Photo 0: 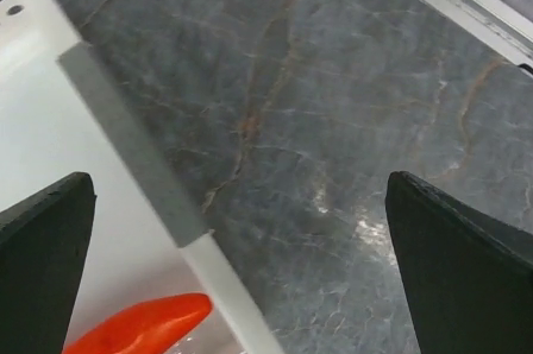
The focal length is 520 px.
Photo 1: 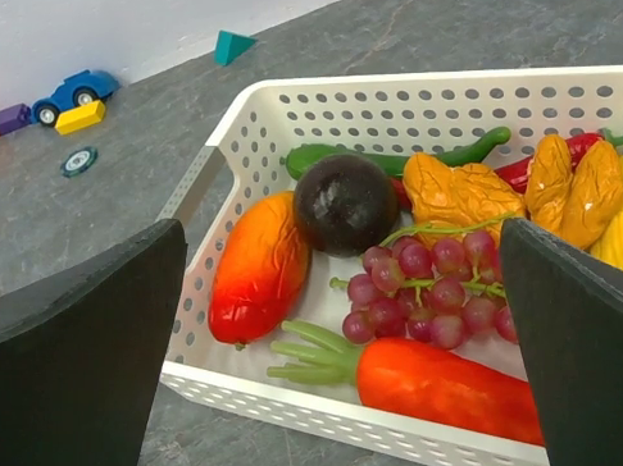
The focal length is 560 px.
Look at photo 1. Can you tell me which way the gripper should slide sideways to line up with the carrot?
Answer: right
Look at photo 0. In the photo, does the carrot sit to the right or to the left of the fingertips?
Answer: left
